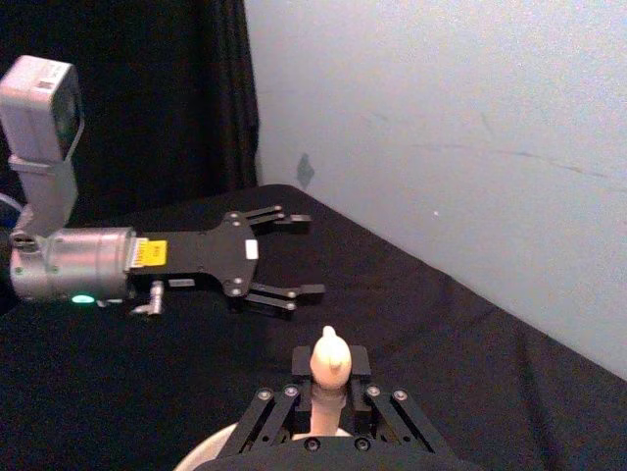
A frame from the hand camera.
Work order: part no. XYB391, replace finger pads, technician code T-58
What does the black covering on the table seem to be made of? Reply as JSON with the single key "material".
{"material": "fabric"}
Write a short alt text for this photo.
Two robot grippers over a dark table
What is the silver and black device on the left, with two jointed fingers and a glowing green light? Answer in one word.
Gripper
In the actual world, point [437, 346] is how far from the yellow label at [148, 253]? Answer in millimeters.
They're about 293 mm apart.
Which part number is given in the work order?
The part number in the work order is XYB391.
